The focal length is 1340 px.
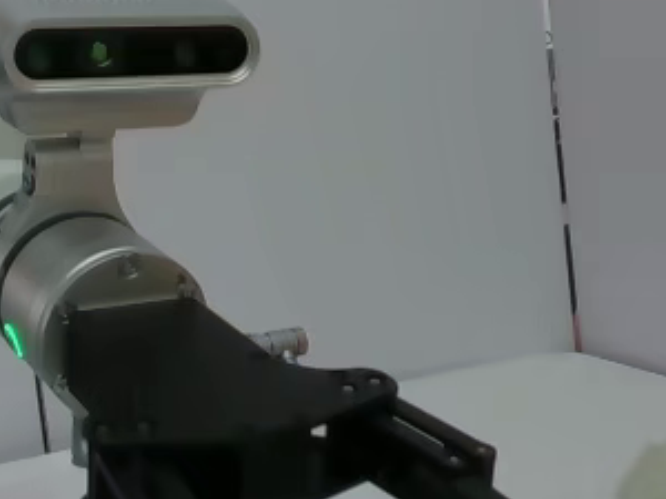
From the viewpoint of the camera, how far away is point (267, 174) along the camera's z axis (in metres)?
0.95

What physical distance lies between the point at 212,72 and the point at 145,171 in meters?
0.50

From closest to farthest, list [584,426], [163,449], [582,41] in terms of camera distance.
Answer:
[163,449]
[584,426]
[582,41]

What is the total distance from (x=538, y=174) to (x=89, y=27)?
2.156 ft

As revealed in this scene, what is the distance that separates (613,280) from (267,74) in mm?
291

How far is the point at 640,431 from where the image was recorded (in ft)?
2.69

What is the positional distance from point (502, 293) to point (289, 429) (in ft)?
2.25

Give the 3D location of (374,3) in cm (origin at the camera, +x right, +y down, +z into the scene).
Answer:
(2.9, -17.7, 96.1)

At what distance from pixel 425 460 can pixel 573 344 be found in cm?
70.3

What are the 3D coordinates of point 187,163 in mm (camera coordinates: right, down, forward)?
(-102, -61, 933)

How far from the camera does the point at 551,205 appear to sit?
1031 millimetres

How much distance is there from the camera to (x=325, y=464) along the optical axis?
1.219ft

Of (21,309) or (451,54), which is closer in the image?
(21,309)

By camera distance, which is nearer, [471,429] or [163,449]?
[163,449]

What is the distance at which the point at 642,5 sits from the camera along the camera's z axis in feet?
2.94

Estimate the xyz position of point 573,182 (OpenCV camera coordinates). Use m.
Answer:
(0.179, -0.050, 1.013)

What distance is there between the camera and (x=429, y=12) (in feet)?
3.20

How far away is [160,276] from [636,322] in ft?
1.96

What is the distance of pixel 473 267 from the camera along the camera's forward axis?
101.8 cm

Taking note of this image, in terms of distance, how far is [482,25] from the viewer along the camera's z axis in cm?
99.1

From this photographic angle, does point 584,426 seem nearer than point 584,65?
Yes

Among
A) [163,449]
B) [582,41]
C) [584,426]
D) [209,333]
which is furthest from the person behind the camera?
[582,41]

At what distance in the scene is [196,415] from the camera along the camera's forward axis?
1.192 ft
